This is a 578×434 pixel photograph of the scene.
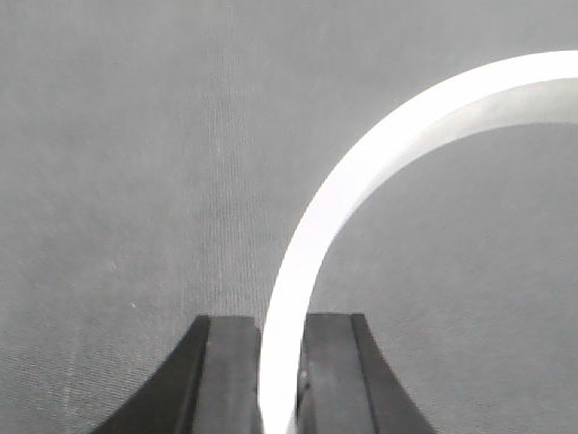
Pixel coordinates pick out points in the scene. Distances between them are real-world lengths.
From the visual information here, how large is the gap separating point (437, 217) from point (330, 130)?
0.384ft

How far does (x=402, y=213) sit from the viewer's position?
1.329ft

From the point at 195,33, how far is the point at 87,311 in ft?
1.03

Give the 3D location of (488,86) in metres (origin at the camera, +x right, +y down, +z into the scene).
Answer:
(0.045, -0.029, 0.127)

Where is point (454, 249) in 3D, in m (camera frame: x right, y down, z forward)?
(0.112, 0.022, 0.386)

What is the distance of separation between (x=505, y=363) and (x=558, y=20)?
40.1 centimetres

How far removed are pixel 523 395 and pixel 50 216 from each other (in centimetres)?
32.7

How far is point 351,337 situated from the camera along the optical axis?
0.10 meters

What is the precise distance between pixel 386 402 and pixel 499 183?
1.229ft

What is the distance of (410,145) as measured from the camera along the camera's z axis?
12.4cm

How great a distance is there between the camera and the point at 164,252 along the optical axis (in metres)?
0.38

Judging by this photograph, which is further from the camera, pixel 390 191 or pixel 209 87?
pixel 209 87

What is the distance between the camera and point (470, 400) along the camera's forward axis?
32.1 cm

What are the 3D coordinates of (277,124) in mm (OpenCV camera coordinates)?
(-10, -77, 466)

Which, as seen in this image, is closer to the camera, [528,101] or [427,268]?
[528,101]

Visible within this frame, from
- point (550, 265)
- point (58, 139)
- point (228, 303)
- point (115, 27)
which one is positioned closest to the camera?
point (228, 303)

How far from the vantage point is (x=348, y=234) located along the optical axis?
391mm

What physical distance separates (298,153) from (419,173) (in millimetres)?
95

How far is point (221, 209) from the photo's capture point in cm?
40.5

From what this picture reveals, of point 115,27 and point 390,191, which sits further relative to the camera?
point 115,27

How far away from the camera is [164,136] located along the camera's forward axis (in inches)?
17.84

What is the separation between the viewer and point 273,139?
17.89 inches

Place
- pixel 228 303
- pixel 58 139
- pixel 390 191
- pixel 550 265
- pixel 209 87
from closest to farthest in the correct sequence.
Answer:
pixel 228 303 < pixel 550 265 < pixel 390 191 < pixel 58 139 < pixel 209 87
